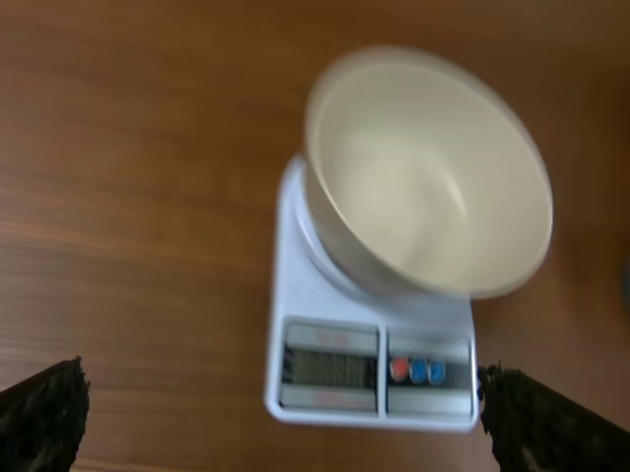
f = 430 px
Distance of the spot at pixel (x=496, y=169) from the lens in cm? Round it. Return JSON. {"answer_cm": 31}
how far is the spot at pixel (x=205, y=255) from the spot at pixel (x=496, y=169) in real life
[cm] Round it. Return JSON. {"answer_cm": 22}
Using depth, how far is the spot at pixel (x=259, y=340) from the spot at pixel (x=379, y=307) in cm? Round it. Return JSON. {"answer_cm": 9}
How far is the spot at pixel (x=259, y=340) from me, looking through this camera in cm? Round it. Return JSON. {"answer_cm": 29}
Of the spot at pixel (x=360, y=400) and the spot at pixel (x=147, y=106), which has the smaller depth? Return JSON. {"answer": "spot at pixel (x=360, y=400)"}
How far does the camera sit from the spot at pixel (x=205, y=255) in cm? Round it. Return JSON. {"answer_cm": 30}
